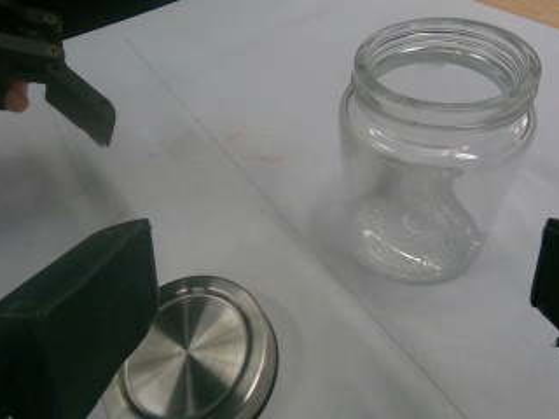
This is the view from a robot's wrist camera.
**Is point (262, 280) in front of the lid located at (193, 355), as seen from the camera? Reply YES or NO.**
NO.

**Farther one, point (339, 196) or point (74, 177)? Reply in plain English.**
Measured from the camera, the farther of point (339, 196) and point (74, 177) is point (74, 177).

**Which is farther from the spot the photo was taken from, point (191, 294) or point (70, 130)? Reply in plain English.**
Depth comparison of point (191, 294) and point (70, 130): the farther is point (70, 130).

